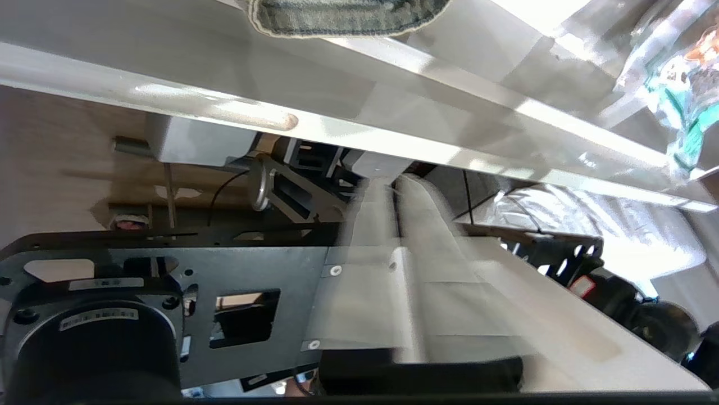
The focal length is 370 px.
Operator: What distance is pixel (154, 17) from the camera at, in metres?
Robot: 0.141 m.
